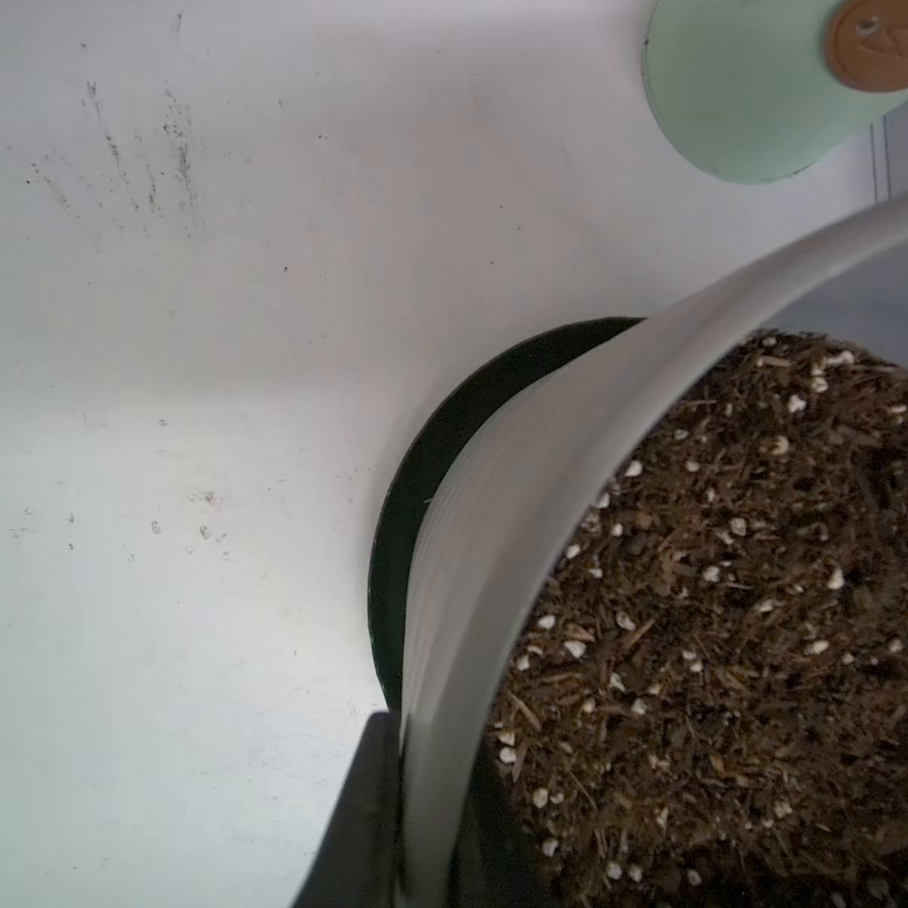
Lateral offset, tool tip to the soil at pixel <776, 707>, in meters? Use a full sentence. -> The lateral move that lines the hand up with the soil at pixel <776, 707> is 0.103 m to the right.
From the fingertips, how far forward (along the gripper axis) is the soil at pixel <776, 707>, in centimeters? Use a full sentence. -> For the fingertips to be even with the soil at pixel <776, 707>, the arm must advance 3.9 cm.
